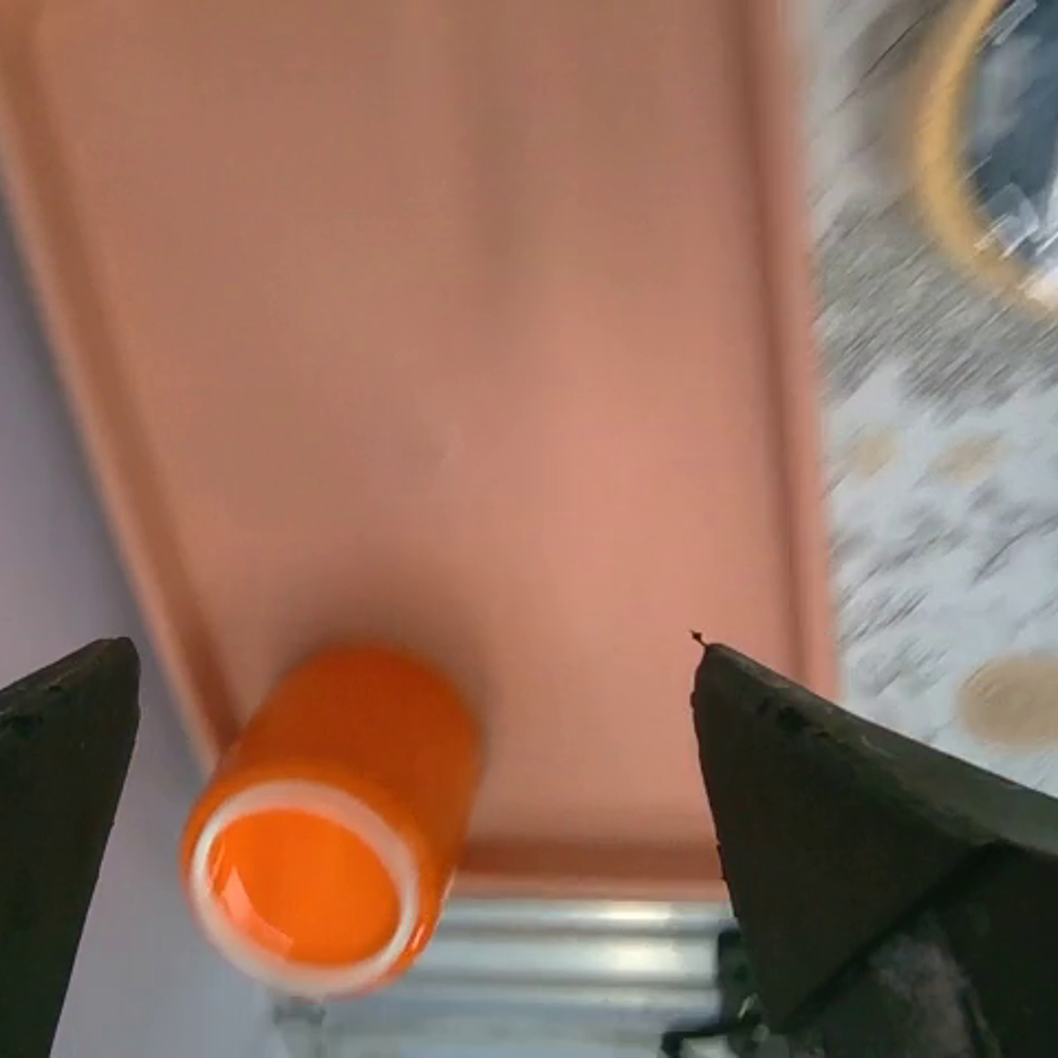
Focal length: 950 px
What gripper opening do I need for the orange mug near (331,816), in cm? approximately 7.6cm
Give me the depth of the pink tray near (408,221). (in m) approximately 0.287m
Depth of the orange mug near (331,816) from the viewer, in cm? approximately 27.4cm
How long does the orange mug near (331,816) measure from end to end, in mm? approximately 115mm
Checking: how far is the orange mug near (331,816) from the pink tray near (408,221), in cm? approximately 17.8cm
